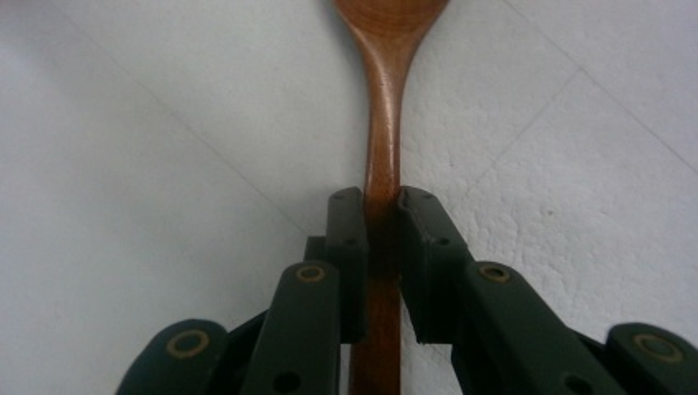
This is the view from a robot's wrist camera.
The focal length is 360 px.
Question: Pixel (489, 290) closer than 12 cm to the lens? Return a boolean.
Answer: true

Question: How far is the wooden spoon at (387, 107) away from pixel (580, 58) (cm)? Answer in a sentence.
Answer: The actual distance between the wooden spoon at (387, 107) and pixel (580, 58) is close to 6.4 cm.

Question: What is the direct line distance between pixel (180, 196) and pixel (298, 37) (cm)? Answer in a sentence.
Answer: In the real scene, pixel (180, 196) and pixel (298, 37) are separated by 6.1 cm, point to point.

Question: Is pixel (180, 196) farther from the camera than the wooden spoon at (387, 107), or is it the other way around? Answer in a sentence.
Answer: Of the two, pixel (180, 196) and the wooden spoon at (387, 107), the farther is pixel (180, 196).

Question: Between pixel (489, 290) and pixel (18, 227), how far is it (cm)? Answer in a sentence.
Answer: The 3D distance between pixel (18, 227) and pixel (489, 290) comes to 13.9 cm.

